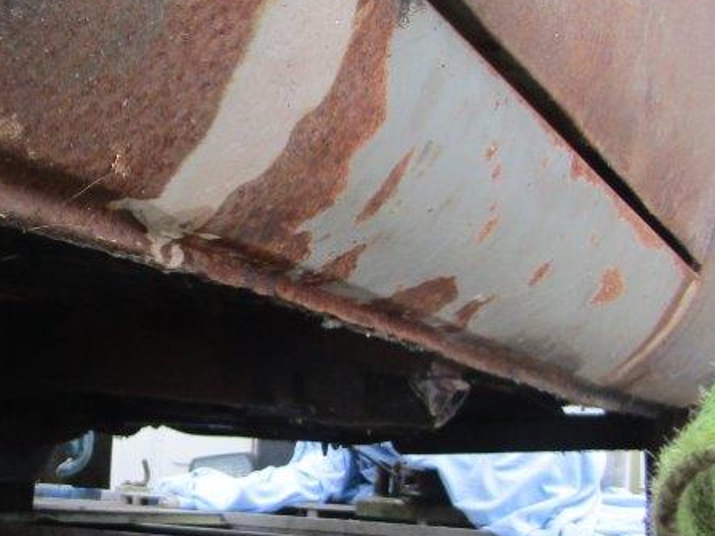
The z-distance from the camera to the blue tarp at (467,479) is 286.9 centimeters.
